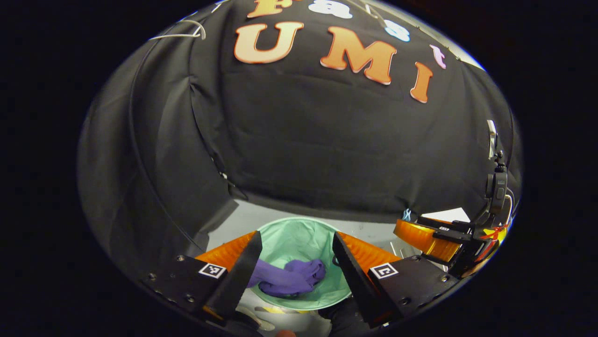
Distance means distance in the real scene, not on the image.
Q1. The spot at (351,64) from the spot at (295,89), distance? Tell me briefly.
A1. Estimated: 291 mm.

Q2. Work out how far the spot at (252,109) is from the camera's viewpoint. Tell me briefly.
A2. 628 mm.

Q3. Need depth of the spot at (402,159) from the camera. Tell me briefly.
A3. 697 mm or so.

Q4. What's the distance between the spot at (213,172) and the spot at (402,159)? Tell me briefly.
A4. Estimated: 1080 mm.

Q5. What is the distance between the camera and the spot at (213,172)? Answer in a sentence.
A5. I'd estimate 758 mm.

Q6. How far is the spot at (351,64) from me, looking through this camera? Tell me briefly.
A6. About 465 mm.

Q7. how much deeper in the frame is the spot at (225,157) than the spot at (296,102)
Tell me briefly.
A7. Roughly 178 mm farther from the camera.

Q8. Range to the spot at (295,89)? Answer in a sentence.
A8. The camera is 562 mm from the spot at (295,89).

